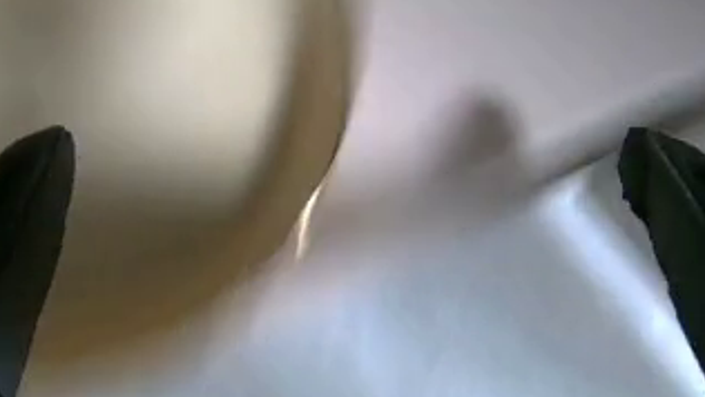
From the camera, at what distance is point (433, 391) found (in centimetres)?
52.8

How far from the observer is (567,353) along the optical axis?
20.75 inches

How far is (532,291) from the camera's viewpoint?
1.754ft

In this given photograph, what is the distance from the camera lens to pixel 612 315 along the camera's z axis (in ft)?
1.734

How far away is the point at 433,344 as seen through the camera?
53.3 centimetres

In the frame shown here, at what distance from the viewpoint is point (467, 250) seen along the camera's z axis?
54.1cm

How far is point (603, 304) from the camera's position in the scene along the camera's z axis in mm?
530

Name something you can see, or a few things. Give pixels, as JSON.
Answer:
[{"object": "dish", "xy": [12, 76]}]

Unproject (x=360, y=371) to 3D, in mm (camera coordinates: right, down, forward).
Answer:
(5, 123, 532)

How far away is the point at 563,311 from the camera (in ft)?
1.743
